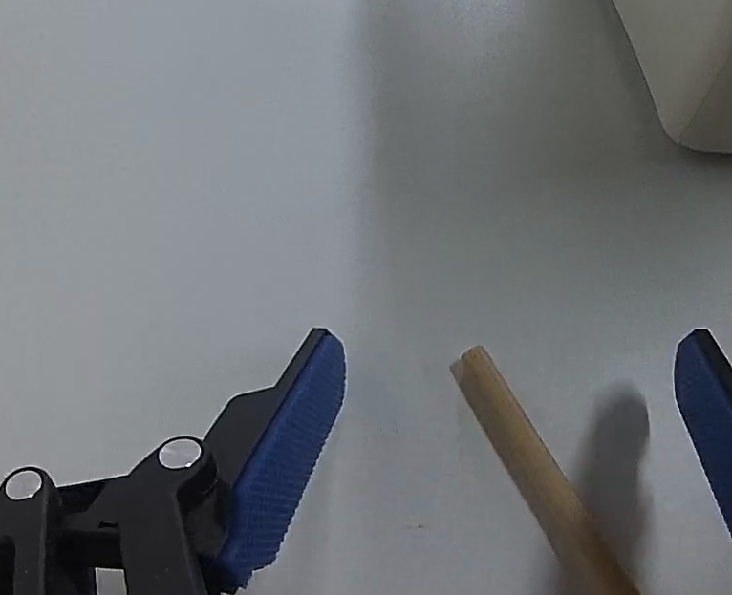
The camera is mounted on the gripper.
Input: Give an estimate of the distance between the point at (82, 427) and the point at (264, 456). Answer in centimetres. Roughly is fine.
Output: ~7 centimetres
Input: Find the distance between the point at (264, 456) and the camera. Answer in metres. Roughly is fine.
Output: ~0.09 metres
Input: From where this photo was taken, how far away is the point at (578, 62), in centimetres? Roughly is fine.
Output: ~17 centimetres
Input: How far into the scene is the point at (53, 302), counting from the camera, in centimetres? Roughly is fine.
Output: ~14 centimetres
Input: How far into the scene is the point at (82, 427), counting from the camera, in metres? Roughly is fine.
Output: ~0.13 metres
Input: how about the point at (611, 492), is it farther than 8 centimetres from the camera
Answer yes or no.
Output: yes
